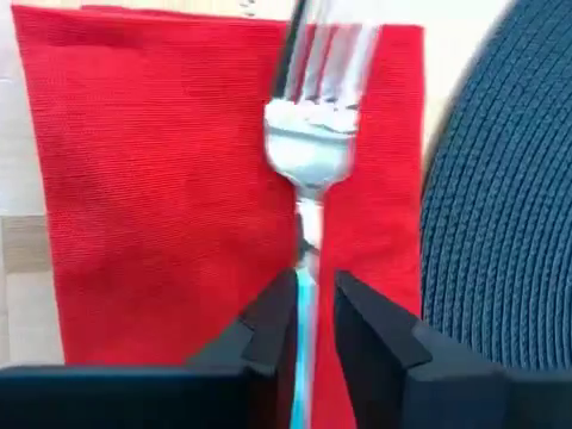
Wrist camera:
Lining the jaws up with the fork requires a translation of 0.0 cm left and 4.7 cm up.
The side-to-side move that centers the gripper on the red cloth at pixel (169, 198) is 4.2 cm left.
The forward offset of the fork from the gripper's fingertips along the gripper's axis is 2.1 cm.
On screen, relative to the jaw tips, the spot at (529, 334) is lower.
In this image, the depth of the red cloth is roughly 11.0 cm.
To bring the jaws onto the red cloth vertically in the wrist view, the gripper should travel 2.3 cm up.
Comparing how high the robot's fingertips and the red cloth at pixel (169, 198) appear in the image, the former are lower.
